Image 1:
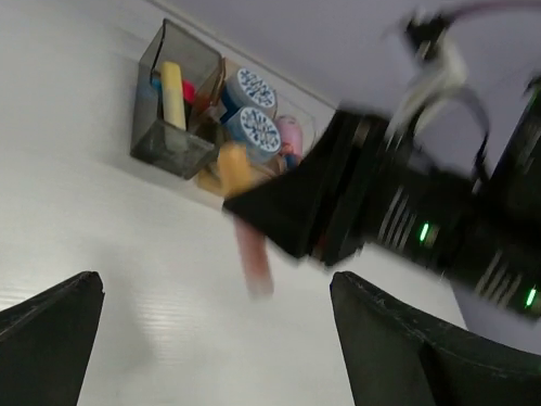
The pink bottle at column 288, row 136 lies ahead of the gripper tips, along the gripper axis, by 14.8 in.
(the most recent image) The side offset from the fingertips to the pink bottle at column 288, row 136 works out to 3.3 in to the right.
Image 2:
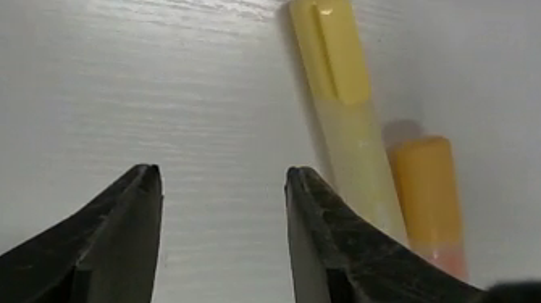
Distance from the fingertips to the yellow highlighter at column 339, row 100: 4.0 in.
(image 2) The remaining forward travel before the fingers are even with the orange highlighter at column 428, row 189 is 2.0 in.
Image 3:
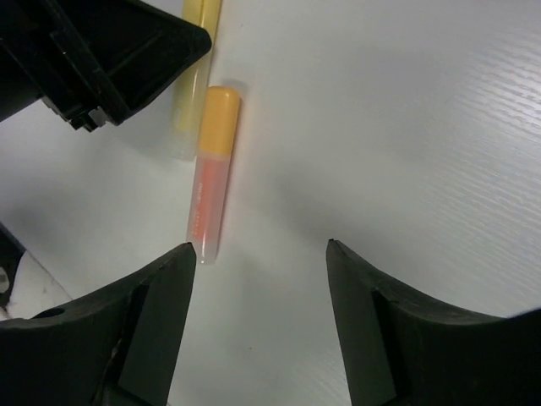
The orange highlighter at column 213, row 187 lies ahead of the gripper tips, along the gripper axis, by 2.6 in.
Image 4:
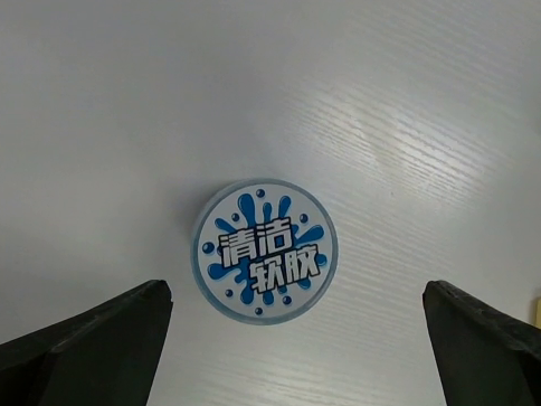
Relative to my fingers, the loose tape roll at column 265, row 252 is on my left.
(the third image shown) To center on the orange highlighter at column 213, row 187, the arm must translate left.
